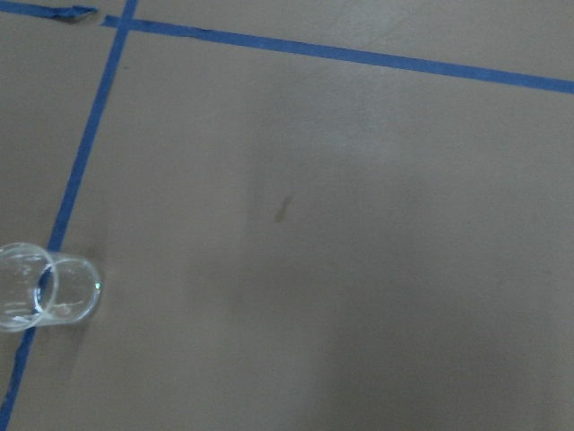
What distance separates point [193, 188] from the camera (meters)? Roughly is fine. 0.30m.
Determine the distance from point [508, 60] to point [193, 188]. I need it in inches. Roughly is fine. 10in.
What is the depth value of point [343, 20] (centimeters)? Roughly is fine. 33cm.
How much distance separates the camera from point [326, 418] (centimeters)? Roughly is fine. 27cm.
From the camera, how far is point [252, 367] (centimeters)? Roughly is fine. 28cm.
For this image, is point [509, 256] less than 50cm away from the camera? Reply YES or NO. YES.
